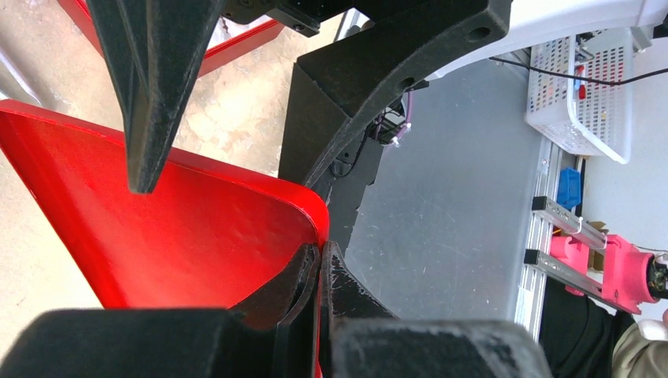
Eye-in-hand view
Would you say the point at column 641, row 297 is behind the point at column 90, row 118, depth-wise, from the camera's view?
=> yes
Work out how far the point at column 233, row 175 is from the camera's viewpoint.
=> 137 millimetres
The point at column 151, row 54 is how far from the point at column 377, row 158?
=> 416 millimetres
